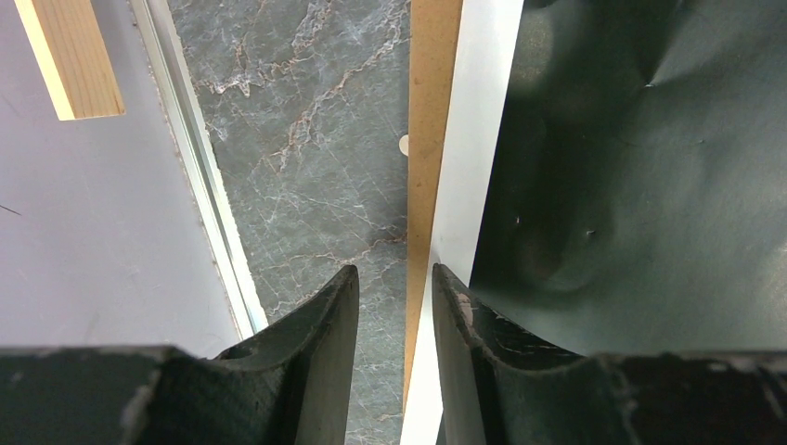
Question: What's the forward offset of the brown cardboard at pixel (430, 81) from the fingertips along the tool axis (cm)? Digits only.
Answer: 3.7

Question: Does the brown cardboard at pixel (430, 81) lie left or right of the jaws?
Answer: right

